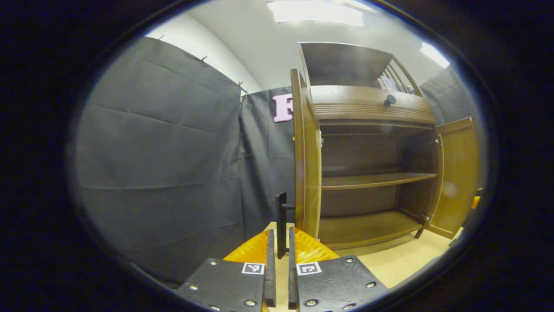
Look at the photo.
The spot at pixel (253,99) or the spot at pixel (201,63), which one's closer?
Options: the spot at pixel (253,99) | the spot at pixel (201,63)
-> the spot at pixel (201,63)
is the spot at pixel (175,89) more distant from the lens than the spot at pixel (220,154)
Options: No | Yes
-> No
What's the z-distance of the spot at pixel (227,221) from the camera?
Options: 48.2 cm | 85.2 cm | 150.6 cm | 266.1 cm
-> 85.2 cm
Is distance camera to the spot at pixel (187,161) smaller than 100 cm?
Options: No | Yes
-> Yes
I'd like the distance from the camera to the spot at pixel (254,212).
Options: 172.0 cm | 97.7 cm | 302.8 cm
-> 97.7 cm
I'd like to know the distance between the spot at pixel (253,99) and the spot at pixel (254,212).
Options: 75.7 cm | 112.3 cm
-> 112.3 cm
